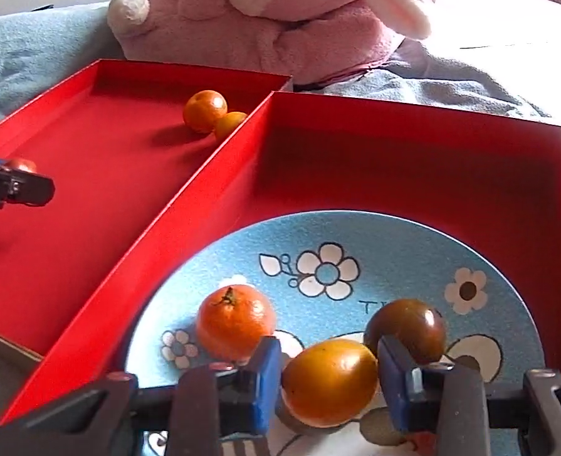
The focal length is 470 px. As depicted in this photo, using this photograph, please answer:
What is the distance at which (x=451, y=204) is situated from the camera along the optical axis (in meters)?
0.312

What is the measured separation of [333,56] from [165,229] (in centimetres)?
33.6

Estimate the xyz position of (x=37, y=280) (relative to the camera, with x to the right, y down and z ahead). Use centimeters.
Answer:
(-15.8, 3.3, 27.1)

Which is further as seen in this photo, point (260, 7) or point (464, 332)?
point (260, 7)

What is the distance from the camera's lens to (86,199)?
0.334 metres

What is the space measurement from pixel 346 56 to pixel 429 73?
0.097m

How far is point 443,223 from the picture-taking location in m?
0.298

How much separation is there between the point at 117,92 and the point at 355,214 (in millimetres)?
328

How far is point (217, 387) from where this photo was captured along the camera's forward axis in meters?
0.098

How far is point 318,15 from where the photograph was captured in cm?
50.1

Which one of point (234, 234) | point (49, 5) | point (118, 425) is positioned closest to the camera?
point (118, 425)

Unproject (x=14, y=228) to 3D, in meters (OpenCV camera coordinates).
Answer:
(-0.201, 0.000, 0.310)

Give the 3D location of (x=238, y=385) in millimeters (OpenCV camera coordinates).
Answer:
(-10, 36, 103)

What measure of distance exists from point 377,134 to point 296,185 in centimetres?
7.8

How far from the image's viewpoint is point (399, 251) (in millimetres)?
275

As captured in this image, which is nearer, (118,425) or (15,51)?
(118,425)

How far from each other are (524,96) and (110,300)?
43.4 centimetres

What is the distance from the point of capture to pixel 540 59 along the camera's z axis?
68.6 cm

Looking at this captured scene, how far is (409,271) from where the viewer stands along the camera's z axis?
270mm

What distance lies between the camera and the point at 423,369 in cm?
10.3

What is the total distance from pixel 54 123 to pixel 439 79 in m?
0.418

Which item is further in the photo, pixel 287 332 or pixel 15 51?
pixel 15 51

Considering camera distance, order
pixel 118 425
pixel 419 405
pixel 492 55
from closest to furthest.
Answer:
1. pixel 118 425
2. pixel 419 405
3. pixel 492 55
